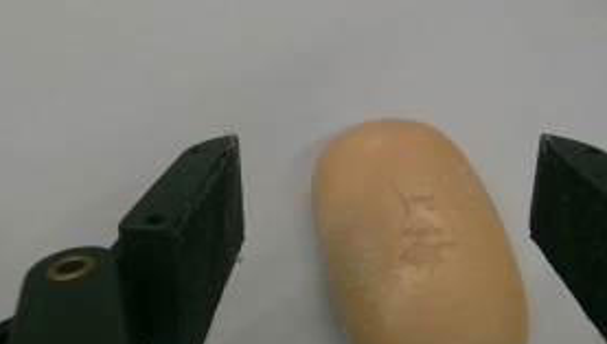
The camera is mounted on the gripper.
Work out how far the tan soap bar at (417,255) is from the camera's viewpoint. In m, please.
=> The tan soap bar at (417,255) sits about 0.136 meters away.
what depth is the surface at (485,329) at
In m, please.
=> Maybe 0.128 meters.
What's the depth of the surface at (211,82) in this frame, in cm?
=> 20.5 centimeters, roughly.
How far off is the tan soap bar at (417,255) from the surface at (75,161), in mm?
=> roughly 132 millimeters
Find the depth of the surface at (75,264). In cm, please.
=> Somewhere near 7.1 centimeters.
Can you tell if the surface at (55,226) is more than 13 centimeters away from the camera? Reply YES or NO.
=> YES.
